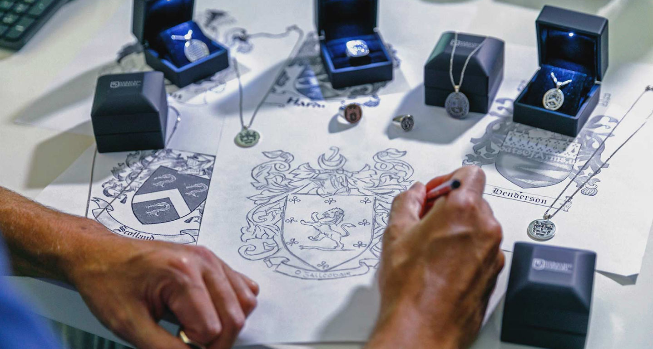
the navy blue jewelry box located at (566,61) longest dimension (meters) ... 0.11
the printed crest page located at (313,216) depth (meters) ... 0.87
width of the navy blue jewelry box located at (566,61) in scene (meters) ... 0.06
